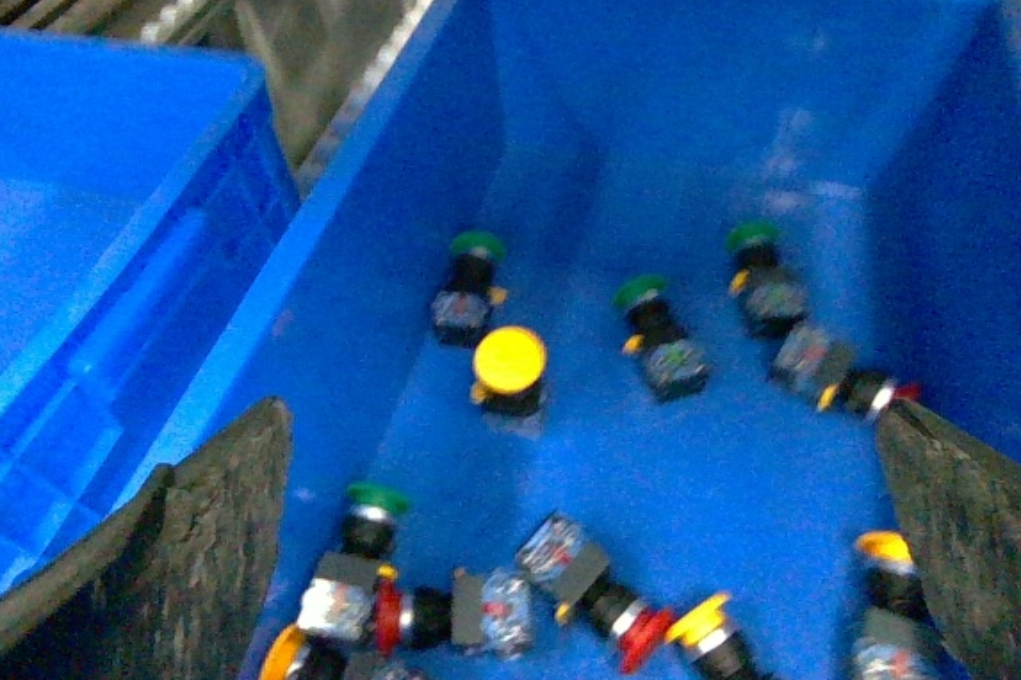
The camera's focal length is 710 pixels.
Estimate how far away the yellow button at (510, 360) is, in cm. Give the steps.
Real size ~ 4.0 cm
Endpoints: (474, 360), (546, 360)
Size in pixels = 546 - 474 = 72 px
Distance from the camera = focal length * real size / size in pixels = 710 * 4.0 / 72 = 39.4 cm
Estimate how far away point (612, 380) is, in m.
0.450
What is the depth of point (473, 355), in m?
0.467
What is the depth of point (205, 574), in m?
0.077
